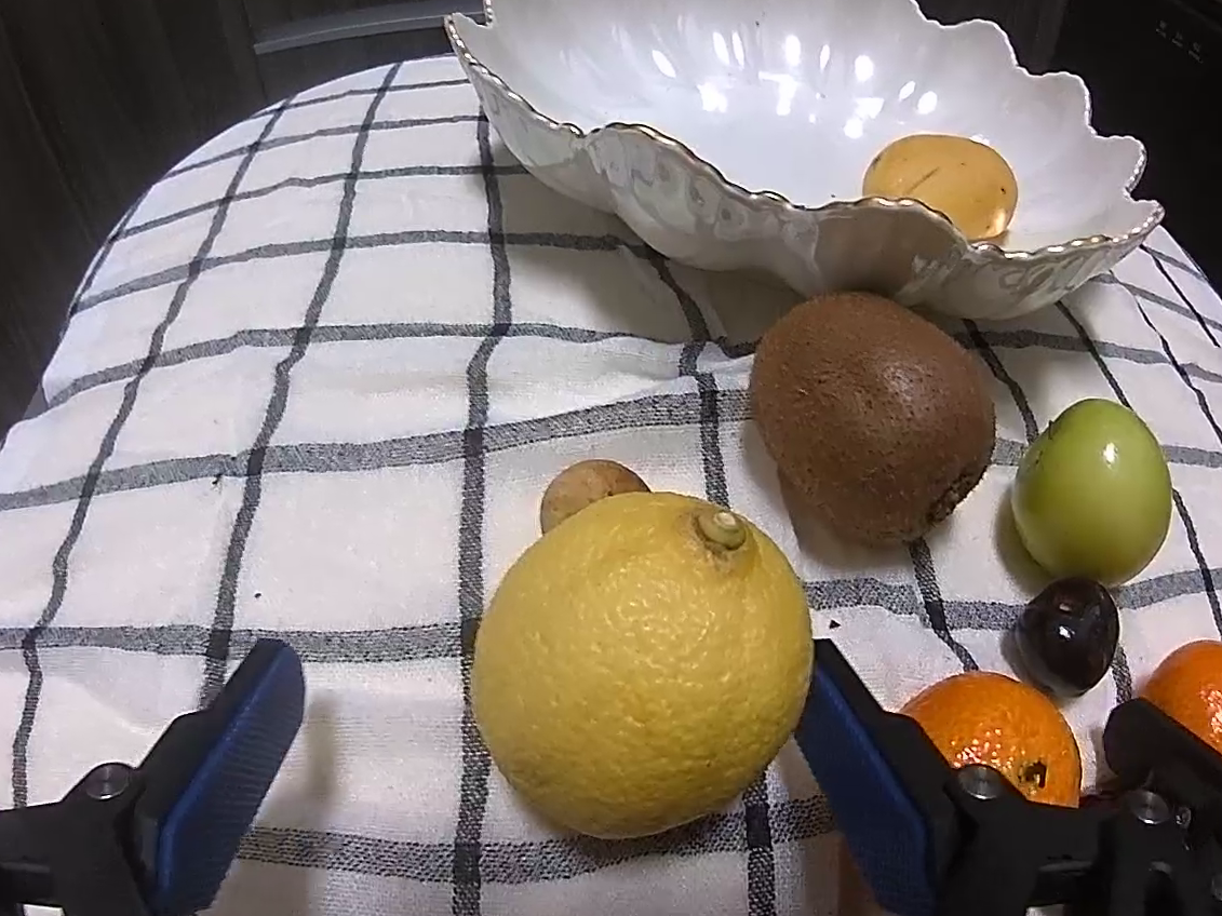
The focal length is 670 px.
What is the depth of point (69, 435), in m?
0.181
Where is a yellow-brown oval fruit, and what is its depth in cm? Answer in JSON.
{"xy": [962, 177], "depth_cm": 18.9}
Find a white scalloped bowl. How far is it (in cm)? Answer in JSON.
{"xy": [715, 108], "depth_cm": 28.5}
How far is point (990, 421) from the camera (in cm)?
12.6
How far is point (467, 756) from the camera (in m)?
0.125
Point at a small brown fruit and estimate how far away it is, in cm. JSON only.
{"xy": [590, 474], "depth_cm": 14.2}
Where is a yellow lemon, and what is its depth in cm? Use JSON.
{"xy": [644, 649], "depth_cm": 8.0}
